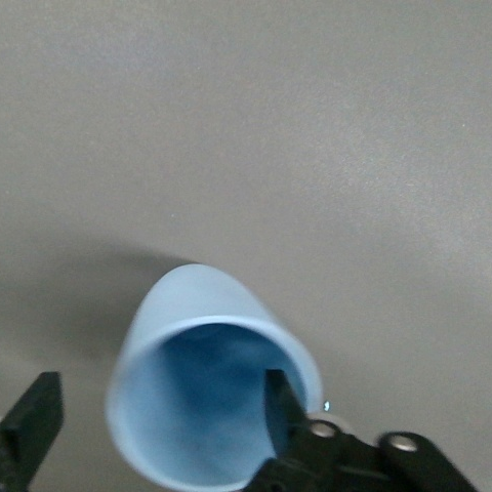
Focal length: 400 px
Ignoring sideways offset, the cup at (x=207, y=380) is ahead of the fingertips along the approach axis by 0.042 m.
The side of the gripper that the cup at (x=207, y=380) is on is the right.
